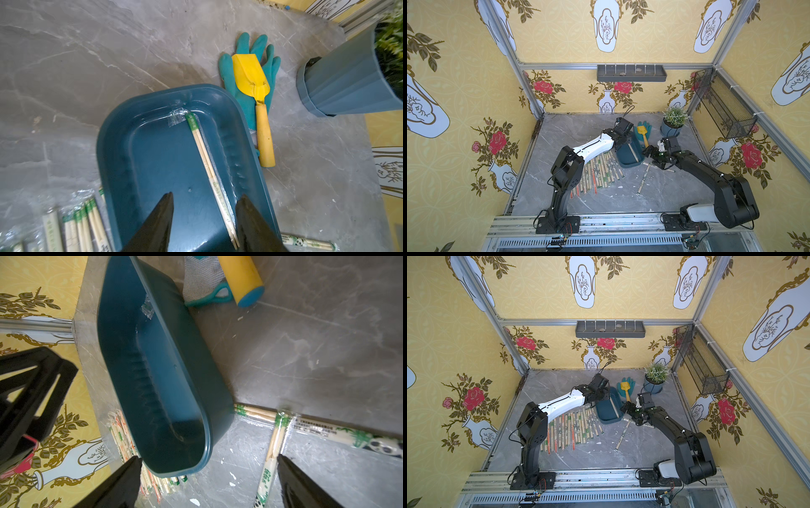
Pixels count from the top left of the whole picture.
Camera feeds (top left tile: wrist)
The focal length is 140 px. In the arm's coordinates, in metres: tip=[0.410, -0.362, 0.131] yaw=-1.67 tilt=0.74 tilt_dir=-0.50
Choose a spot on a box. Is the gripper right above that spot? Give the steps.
Box: at (152, 164)
Spot straight below the gripper: (175, 176)
Error right in the image: about -0.032 m
Error up in the image: about 0.018 m
Image right, in the arm's axes = (cos(yaw), sin(yaw)) = (cos(-1.67), sin(-1.67)) = (-0.099, -0.995)
Image up, in the arm's axes = (-sin(yaw), cos(yaw)) = (0.995, -0.099)
Move = error right * image right + error up * image up = -0.032 * (-0.099, -0.995) + 0.018 * (0.995, -0.099) = (0.021, 0.030) m
Goal = tip + move = (0.410, -0.362) + (0.021, 0.030) = (0.431, -0.332) m
Distance to move = sqrt(0.021^2 + 0.030^2) = 0.037 m
Lined up (within 0.02 m)? 0.037 >= 0.02, so no
